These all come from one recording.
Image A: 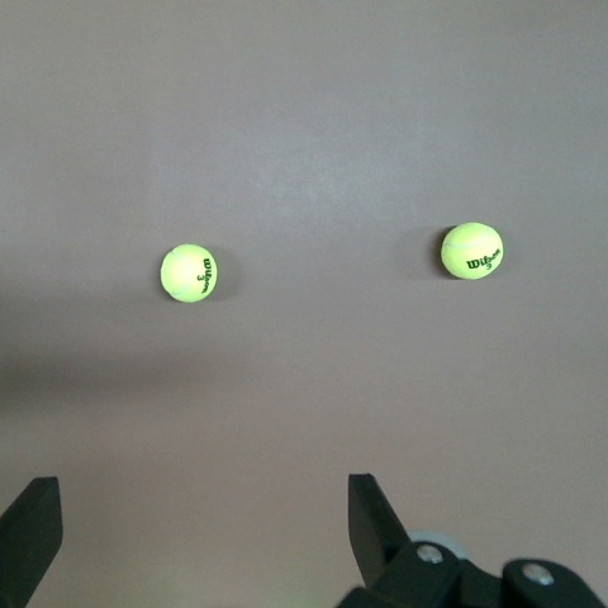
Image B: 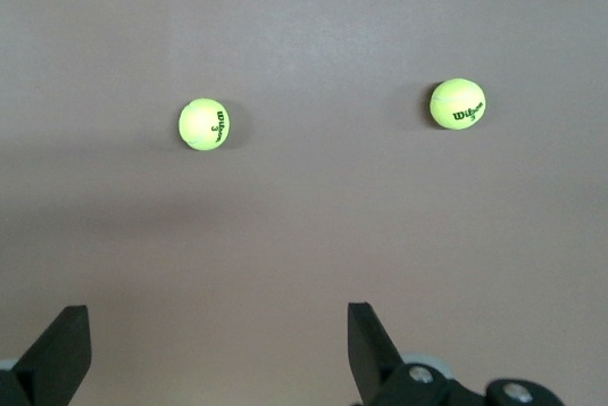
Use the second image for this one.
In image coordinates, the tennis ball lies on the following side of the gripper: left.
